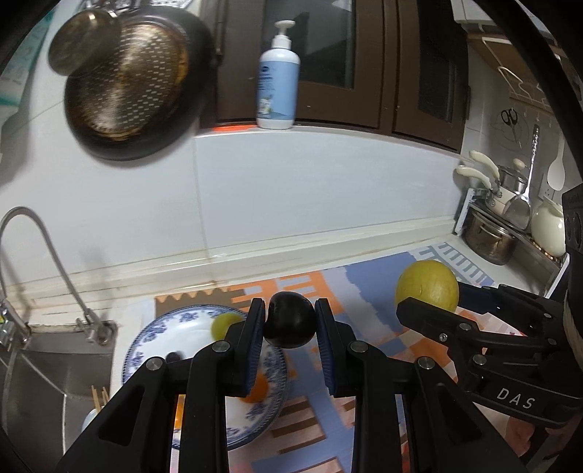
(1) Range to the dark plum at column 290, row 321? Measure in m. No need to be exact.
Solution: Around 0.11 metres.
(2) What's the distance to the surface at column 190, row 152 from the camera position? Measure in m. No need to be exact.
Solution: Around 0.28 metres.
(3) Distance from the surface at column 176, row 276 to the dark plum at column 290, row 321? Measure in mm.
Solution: Around 311 millimetres.
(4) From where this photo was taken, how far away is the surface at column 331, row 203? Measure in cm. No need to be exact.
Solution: Around 41 centimetres.
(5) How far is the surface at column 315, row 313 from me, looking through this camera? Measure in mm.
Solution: Around 115 millimetres.
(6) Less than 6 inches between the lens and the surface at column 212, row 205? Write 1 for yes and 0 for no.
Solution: 0
